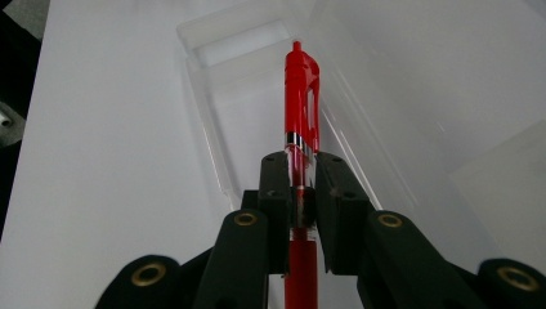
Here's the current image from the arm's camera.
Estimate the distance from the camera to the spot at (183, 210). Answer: Around 14.7 centimetres
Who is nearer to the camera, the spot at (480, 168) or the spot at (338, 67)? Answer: The spot at (480, 168)
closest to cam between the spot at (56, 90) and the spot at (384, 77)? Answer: The spot at (384, 77)
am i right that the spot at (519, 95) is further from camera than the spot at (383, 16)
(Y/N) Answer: N
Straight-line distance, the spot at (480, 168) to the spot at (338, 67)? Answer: Around 9.3 centimetres
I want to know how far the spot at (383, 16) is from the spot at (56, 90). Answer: Around 22.9 centimetres
